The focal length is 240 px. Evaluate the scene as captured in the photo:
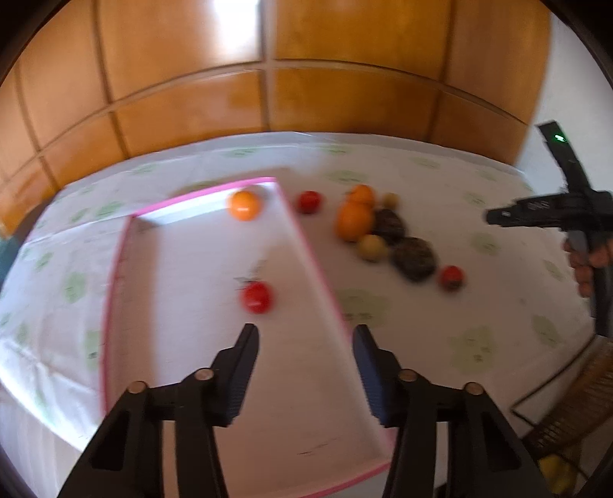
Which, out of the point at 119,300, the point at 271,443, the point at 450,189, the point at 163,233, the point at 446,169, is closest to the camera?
the point at 271,443

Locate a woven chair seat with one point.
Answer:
(575,402)

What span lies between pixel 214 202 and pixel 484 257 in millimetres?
347

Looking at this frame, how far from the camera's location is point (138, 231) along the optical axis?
0.24m

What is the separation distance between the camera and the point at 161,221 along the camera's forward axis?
245 mm

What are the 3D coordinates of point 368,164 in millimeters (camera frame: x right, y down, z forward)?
(106, -169, 354)

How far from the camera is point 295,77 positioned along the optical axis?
351 mm

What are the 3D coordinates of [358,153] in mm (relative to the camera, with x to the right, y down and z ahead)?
(95, -200, 376)

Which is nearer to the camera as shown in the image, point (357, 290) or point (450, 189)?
point (357, 290)

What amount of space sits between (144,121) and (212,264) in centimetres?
45.3

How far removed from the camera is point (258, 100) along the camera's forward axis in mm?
386

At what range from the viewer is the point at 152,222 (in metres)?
0.24

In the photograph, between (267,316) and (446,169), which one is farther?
(446,169)

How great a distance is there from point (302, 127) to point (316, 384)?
482mm

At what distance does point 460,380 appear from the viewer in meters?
0.15

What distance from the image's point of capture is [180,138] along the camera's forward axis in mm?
424

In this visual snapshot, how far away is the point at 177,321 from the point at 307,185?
23.3 cm

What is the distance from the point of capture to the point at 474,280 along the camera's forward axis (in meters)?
0.22
